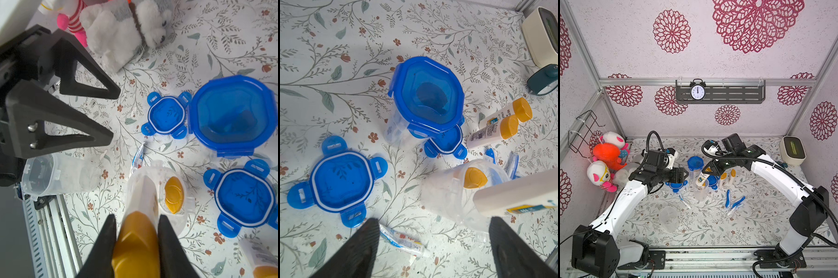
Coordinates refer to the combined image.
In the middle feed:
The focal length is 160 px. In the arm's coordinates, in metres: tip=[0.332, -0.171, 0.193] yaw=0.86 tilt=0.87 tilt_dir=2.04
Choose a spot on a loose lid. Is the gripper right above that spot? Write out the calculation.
Loose lid: at (340, 178)
Where the gripper would land: (393, 204)
Error right in the picture ~ -0.082 m
Error up in the picture ~ 0.037 m
Picture right, in the arm's axes = (cos(yaw), sin(yaw)) = (cos(0.86), sin(0.86)) = (0.652, 0.758)
Picture up, in the arm's axes = (-sin(yaw), cos(yaw)) = (-0.758, 0.652)
Move = error right * picture right + error up * picture up = -0.082 * (0.652, 0.758) + 0.037 * (-0.758, 0.652) = (-0.082, -0.038) m
Goal = tip + move = (0.332, -0.171) + (-0.082, -0.038) = (0.250, -0.209) m
Length of the move = sqrt((-0.082)**2 + (-0.038)**2) = 0.090 m
Lined up (within 0.02 m)? 0.090 >= 0.02, so no
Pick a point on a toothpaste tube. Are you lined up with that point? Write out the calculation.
Toothpaste tube: at (402, 240)
Where the gripper would land: (393, 204)
Error right in the picture ~ 0.017 m
Error up in the picture ~ -0.051 m
Picture right, in the arm's axes = (cos(yaw), sin(yaw)) = (cos(0.86), sin(0.86)) = (0.652, 0.758)
Picture up, in the arm's axes = (-sin(yaw), cos(yaw)) = (-0.758, 0.652)
Move = error right * picture right + error up * picture up = 0.017 * (0.652, 0.758) + (-0.051) * (-0.758, 0.652) = (0.050, -0.020) m
Goal = tip + move = (0.332, -0.171) + (0.050, -0.020) = (0.382, -0.191) m
Length of the move = sqrt(0.050**2 + (-0.020)**2) = 0.054 m
Lined up (within 0.02 m)? 0.054 >= 0.02, so no
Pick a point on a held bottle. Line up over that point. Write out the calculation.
Held bottle: at (540, 185)
Where the gripper would land: (393, 204)
Error right in the picture ~ 0.075 m
Error up in the picture ~ 0.022 m
Picture right, in the arm's axes = (cos(yaw), sin(yaw)) = (cos(0.86), sin(0.86)) = (0.652, 0.758)
Picture up, in the arm's axes = (-sin(yaw), cos(yaw)) = (-0.758, 0.652)
Move = error right * picture right + error up * picture up = 0.075 * (0.652, 0.758) + 0.022 * (-0.758, 0.652) = (0.032, 0.071) m
Goal = tip + move = (0.332, -0.171) + (0.032, 0.071) = (0.364, -0.100) m
Length of the move = sqrt(0.032**2 + 0.071**2) = 0.078 m
Lined up to begin with (within 0.02 m)? 0.078 >= 0.02, so no
